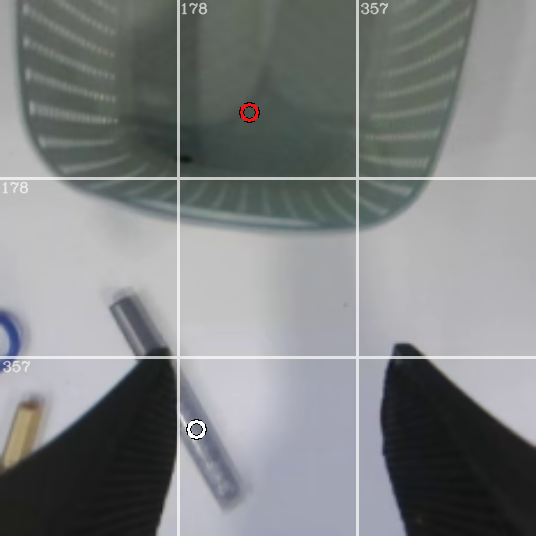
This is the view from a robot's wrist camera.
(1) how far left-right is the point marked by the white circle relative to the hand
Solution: 41 millimeters to the left.
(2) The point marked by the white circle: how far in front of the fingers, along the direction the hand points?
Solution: About 125 millimeters.
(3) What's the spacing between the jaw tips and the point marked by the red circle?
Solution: About 185 millimeters.
